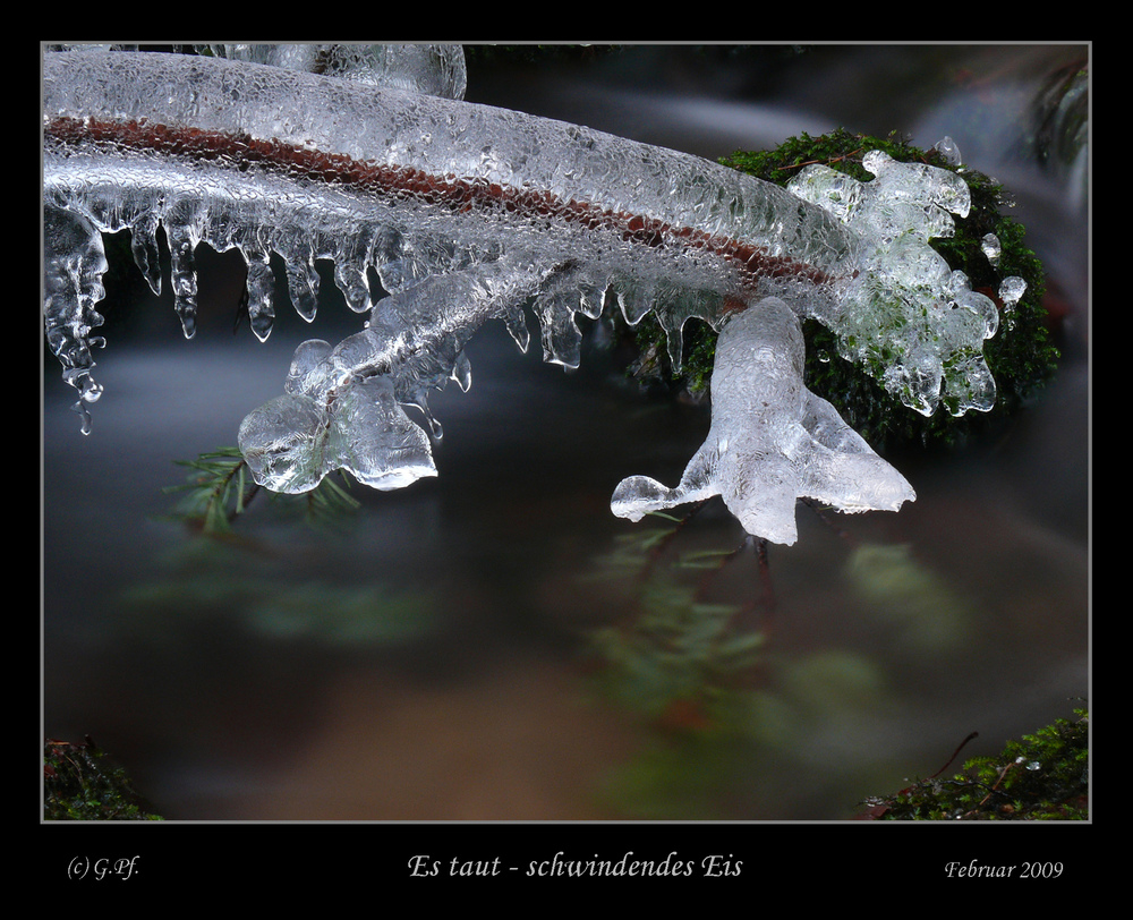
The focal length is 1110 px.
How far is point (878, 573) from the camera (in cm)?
33.4
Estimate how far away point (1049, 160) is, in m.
0.404
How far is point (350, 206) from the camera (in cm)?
29.0
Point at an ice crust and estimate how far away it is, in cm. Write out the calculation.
Location: (499, 264)
Opposite edges: (50, 176), (981, 359)
Size in pixels = √((981 - 50)² + (359 - 176)²) = 949 px
True size ≈ 25.0 cm
Depth = focal length × true size / size in pixels = 1110 × 25.0 / 949 = 29.2 cm
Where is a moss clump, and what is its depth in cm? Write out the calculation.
Location: (851, 381)
Opposite edges: (647, 320), (1045, 316)
Size in pixels = √((1045 - 647)² + (320 - 316)²) = 398 px
True size ≈ 12.9 cm
Depth = focal length × true size / size in pixels = 1110 × 12.9 / 398 = 36.0 cm
